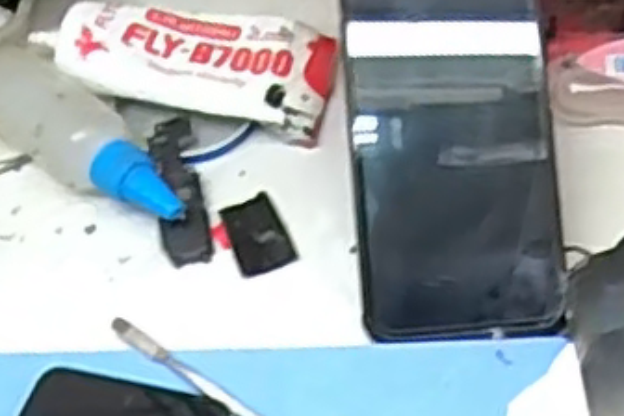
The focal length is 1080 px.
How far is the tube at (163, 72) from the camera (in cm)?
47.3
